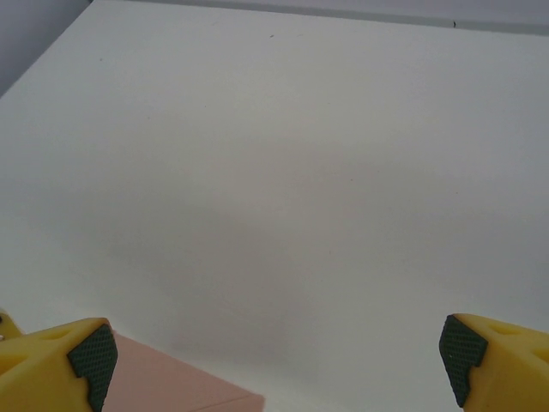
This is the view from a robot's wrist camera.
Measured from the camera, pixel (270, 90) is 439 mm away.
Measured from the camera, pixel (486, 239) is 291 mm away.
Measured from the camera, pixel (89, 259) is 378 mm away.
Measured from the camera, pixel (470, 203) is 309 mm away.
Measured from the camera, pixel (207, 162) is 406 mm away.
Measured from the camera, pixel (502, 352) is 73 mm away.
